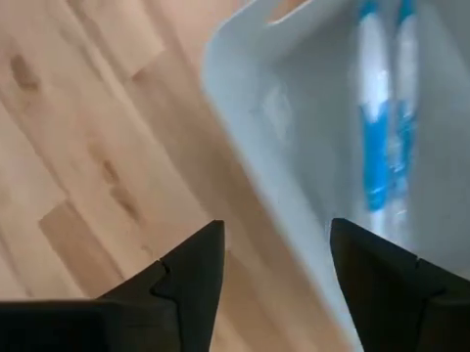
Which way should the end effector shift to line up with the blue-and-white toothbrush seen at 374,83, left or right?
Pretty sure it's right.
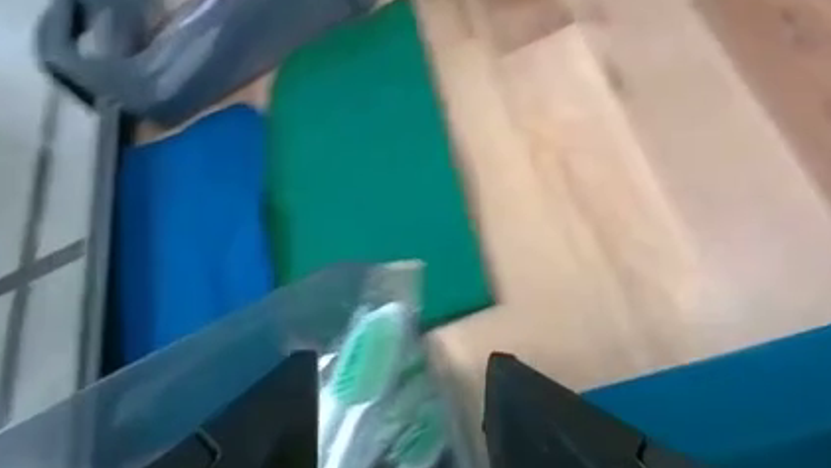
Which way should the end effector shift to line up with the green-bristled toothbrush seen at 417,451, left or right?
Pretty sure it's right.
